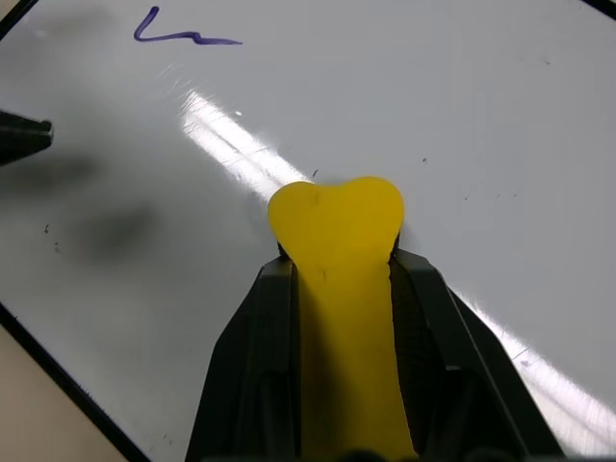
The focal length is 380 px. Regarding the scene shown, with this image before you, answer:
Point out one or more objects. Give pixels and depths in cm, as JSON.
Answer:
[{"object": "squiggle", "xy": [184, 34], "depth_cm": 13.0}, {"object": "yellow eraser", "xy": [337, 241], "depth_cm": 9.4}]

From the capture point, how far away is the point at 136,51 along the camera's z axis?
13.0 centimetres

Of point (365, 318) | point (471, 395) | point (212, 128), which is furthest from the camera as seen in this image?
point (212, 128)

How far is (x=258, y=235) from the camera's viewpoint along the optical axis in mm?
115

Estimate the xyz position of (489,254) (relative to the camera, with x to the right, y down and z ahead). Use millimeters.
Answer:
(52, 7, 107)

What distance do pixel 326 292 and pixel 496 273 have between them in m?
0.050

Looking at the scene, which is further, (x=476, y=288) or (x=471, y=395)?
(x=476, y=288)

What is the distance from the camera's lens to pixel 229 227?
11.5 cm

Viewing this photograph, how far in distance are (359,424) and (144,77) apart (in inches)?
4.88

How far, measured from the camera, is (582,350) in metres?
0.098

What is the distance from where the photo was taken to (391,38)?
125mm

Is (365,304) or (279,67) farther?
(279,67)

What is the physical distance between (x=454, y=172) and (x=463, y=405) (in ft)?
0.234

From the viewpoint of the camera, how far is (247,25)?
129 mm

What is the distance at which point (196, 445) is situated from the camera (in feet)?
0.183

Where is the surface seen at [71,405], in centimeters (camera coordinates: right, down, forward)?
(-6.2, 4.7, 10.0)

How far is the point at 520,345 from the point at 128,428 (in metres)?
0.105

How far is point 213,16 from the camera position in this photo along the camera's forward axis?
131 mm
